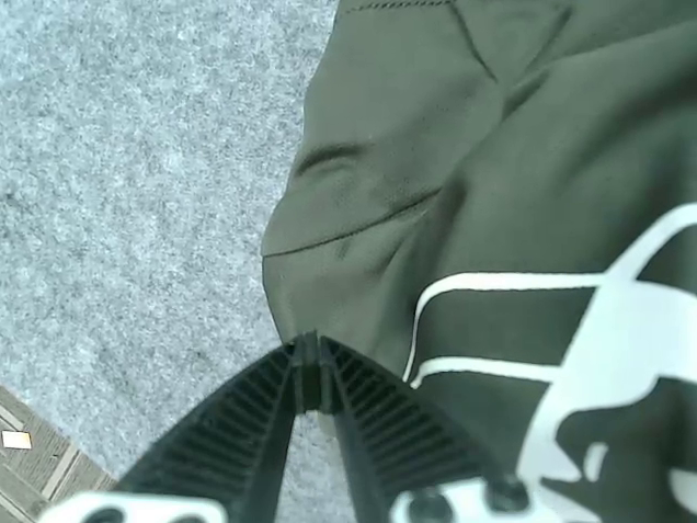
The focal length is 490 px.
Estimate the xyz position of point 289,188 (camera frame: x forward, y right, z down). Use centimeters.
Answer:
(17.9, -2.1, -2.7)

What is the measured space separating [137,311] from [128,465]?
7.2 centimetres

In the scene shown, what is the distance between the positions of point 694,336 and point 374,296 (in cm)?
9.8

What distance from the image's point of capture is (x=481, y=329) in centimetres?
10.7

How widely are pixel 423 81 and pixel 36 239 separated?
6.94 inches

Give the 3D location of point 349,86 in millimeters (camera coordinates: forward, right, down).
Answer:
(163, 0, -57)

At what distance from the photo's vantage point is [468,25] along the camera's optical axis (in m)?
0.15

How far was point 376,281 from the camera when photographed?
17.0cm

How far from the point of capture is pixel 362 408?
10.0 cm

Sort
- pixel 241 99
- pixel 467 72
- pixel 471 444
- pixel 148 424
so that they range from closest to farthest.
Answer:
pixel 471 444
pixel 467 72
pixel 241 99
pixel 148 424

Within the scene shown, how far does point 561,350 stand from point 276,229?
11.0cm

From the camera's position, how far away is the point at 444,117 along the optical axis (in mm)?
159

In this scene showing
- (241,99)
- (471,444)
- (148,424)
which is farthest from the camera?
(148,424)

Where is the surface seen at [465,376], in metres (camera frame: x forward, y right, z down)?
(0.107, 0.025, 0.025)

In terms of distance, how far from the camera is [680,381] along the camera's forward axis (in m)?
0.08

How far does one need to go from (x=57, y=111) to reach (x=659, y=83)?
21.2 cm

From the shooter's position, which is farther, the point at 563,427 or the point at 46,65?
the point at 46,65

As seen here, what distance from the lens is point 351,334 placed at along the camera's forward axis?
17.3 centimetres

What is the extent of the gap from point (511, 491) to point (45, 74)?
22.6 centimetres

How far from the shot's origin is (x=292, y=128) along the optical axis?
184mm

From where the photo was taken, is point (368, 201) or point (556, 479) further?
point (368, 201)

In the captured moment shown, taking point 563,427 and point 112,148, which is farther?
point 112,148

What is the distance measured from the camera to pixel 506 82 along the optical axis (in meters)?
0.15
